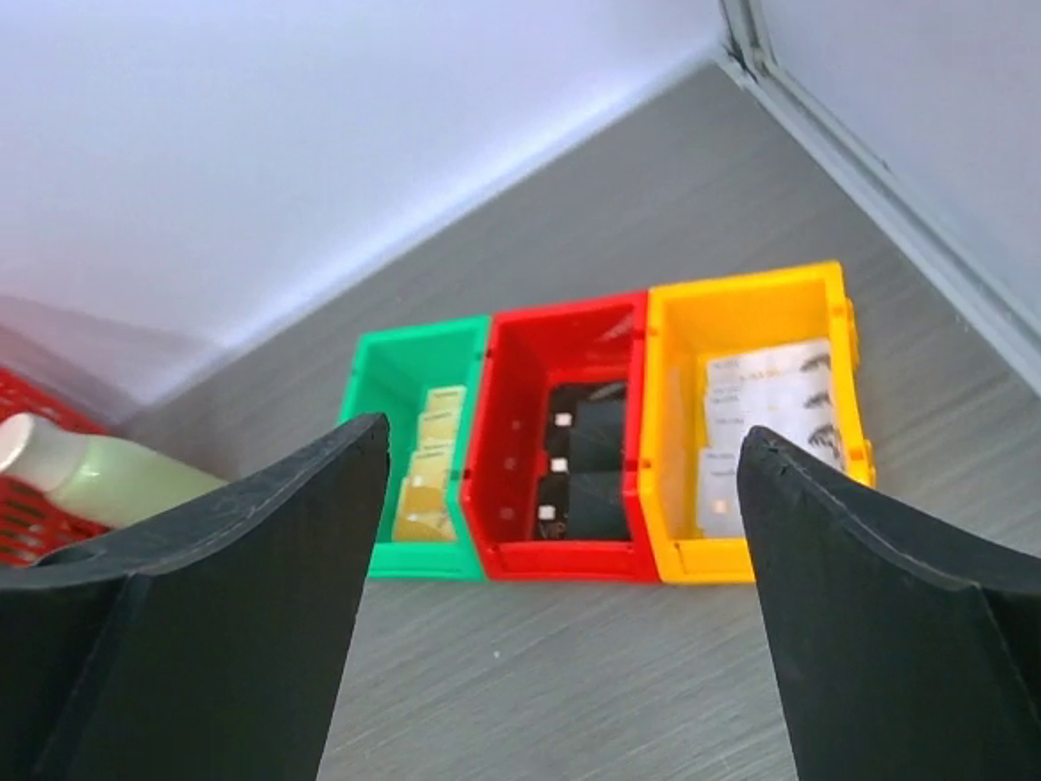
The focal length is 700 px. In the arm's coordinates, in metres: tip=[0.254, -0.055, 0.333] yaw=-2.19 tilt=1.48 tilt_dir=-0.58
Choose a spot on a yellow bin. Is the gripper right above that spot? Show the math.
Yellow bin: pixel (705, 319)
Going straight down, the gripper lands at: (801, 675)
Gap right in the image ≈ -0.015 m
Gap up in the image ≈ 0.209 m
Image right, in the arm's axes = (cos(yaw), sin(yaw)) = (cos(-2.19), sin(-2.19)) = (-0.580, -0.814)
Image up, in the arm's axes = (-sin(yaw), cos(yaw)) = (0.814, -0.580)
Move = gap right × image right + gap up × image up = -0.015 × (-0.580, -0.814) + 0.209 × (0.814, -0.580) = (0.179, -0.109) m
Goal = tip + move = (0.254, -0.055) + (0.179, -0.109) = (0.433, -0.164) m
Length of the move = √(0.179² + (-0.109)²) = 0.210 m
Lined up (within 0.02 m)? 0.210 ≥ 0.02, so no
